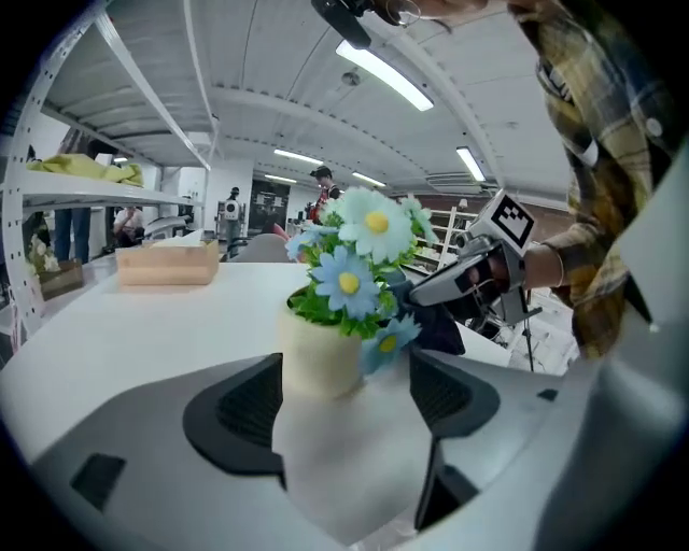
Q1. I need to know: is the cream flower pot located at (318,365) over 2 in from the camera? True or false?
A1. true

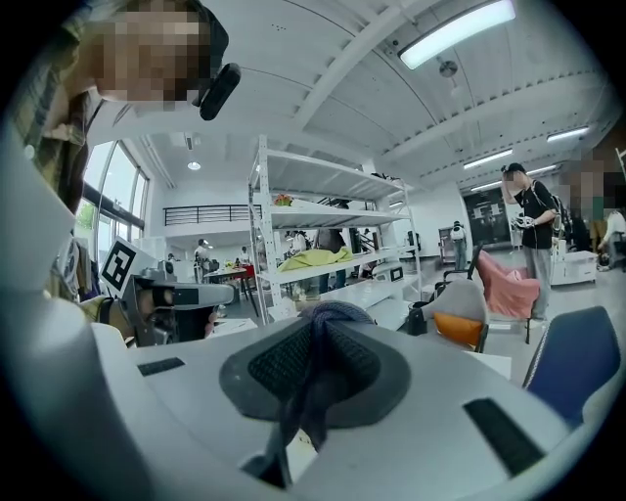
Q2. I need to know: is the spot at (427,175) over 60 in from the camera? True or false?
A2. true

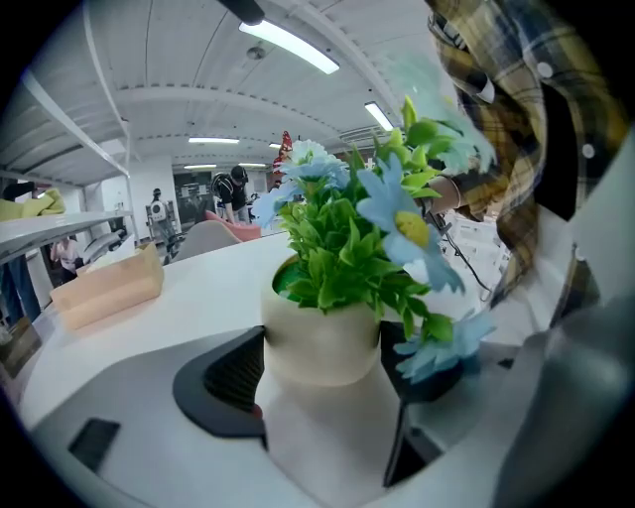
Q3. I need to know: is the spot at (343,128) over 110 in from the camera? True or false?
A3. true

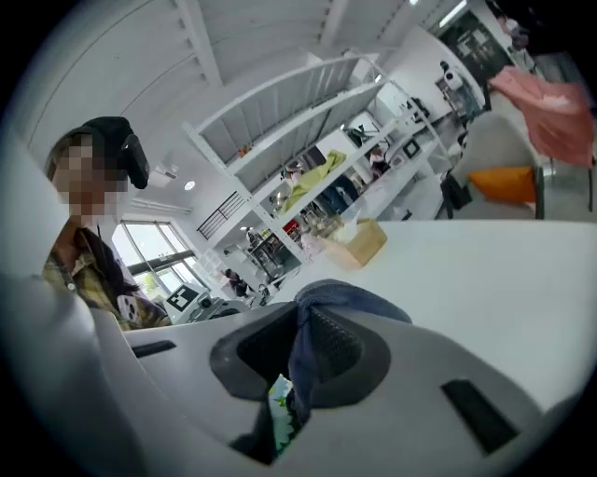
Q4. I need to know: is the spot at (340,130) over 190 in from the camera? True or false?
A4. false

